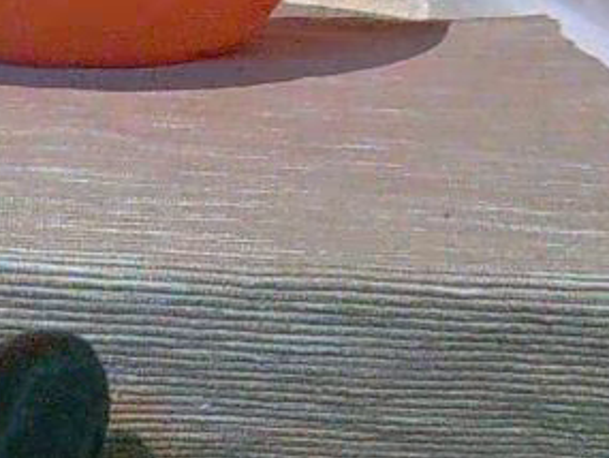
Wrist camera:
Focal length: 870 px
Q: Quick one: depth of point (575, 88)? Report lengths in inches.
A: The camera is 8.4 inches from point (575, 88).
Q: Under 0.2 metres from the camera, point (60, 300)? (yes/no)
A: yes
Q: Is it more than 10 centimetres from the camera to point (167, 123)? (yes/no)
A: yes
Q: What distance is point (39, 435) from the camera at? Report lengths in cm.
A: That's 8.0 centimetres.
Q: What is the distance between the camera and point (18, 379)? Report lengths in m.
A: It's 0.083 metres away.
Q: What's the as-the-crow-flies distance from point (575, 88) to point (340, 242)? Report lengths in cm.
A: The distance is about 11.8 centimetres.
